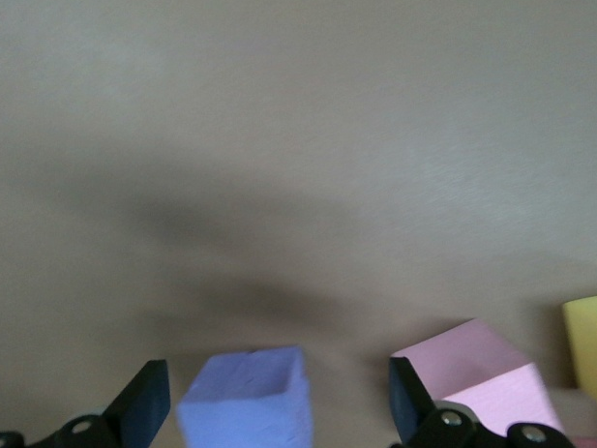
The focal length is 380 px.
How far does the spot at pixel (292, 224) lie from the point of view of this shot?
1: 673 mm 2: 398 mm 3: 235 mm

3

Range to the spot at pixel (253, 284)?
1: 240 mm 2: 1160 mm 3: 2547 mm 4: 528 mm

1

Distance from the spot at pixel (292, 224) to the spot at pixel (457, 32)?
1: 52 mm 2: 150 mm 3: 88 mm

2

